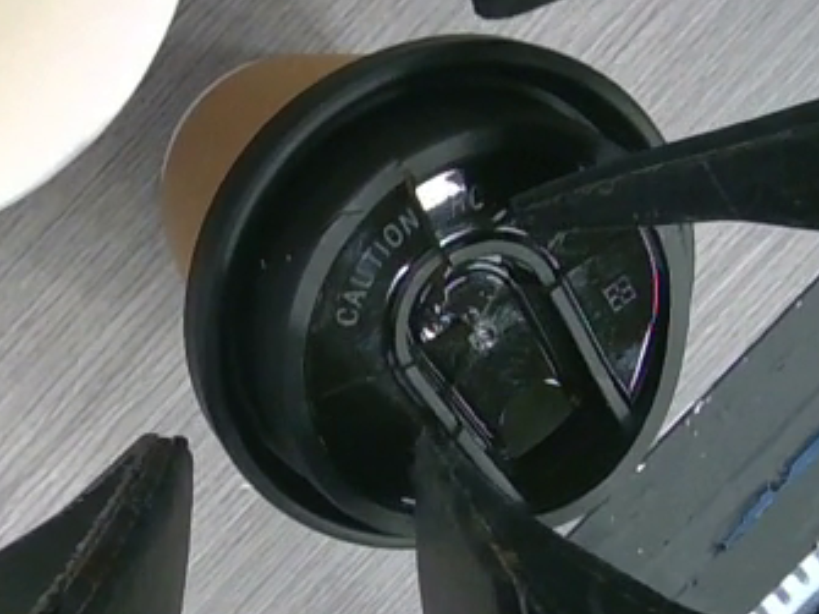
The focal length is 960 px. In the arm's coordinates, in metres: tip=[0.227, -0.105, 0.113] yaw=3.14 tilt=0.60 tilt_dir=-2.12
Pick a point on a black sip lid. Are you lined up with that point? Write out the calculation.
Black sip lid: at (370, 299)
Going straight down, the gripper lands at: (298, 460)
Gap right in the image: about 0.011 m
Gap up in the image: about 0.025 m
Image right, in the arm's axes = (cos(yaw), sin(yaw)) = (cos(3.14), sin(3.14)) = (-1.000, 0.002)
Image up, in the arm's axes = (-sin(yaw), cos(yaw)) = (-0.002, -1.000)
Move = gap right * image right + gap up * image up = 0.011 * (-1.000, 0.002) + 0.025 * (-0.002, -1.000) = (-0.011, -0.025) m
New position = tip + move = (0.227, -0.105) + (-0.011, -0.025) = (0.216, -0.130) m
Length of the move = sqrt((-0.011)^2 + (-0.025)^2) = 0.027 m
Lined up (within 0.02 m)? 0.027 >= 0.02, so no
